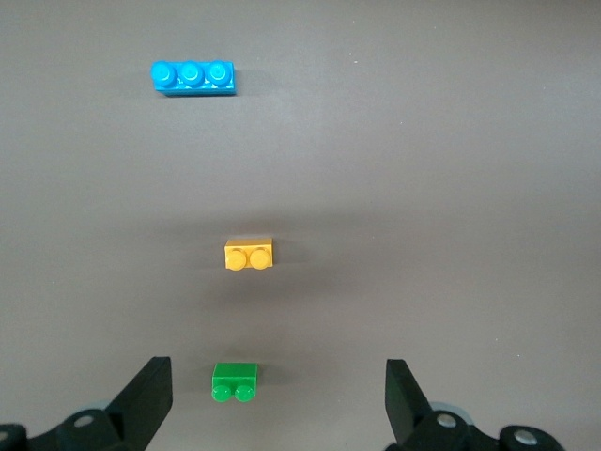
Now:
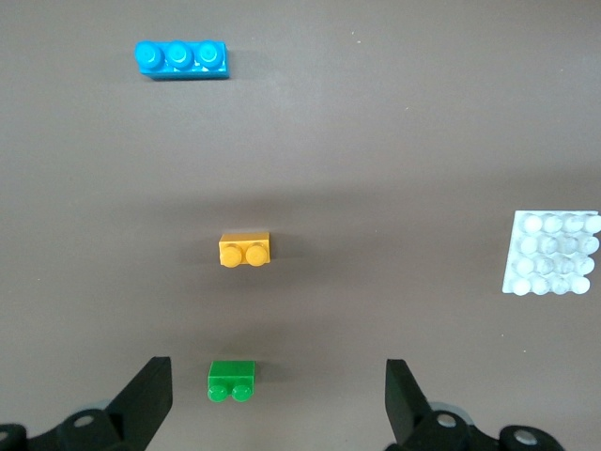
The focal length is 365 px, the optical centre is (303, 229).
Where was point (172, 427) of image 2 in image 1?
[176, 428]
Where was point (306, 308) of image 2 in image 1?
[307, 312]
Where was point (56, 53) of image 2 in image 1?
[79, 72]
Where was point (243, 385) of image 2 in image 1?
[246, 386]
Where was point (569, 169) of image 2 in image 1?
[555, 179]
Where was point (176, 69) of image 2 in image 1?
[187, 87]
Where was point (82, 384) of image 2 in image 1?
[91, 385]
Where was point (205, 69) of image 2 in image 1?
[214, 86]
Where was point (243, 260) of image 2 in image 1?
[247, 264]
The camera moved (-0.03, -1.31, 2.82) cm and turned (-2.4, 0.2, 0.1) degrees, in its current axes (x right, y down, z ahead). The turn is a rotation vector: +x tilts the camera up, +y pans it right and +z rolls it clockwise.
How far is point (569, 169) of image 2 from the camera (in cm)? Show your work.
In image 1: (555, 179)
Lens distortion: small
Without the rotation = (555, 179) rotated by (2.4, -0.2, -0.1) degrees = (555, 163)
Shift in x = 555 - 569 = -14 px
Pixels from centre = 555 - 303 = 252 px
Depth = (focal length * move right - pixels from centre * move ahead) / shift = (365 * (-0.03) - 252 * 2.82) / (-14) = (-10.95 - 710.64) / (-14) = -721.59 / (-14) = 51.5 cm
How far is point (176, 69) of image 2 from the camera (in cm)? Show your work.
In image 1: (187, 87)
Lens distortion: small
Without the rotation = (187, 87) rotated by (2.4, -0.2, -0.1) degrees = (183, 69)
Shift in x = 183 - 176 = 7 px, too small to triangulate
Depth ≈ 39.7 cm
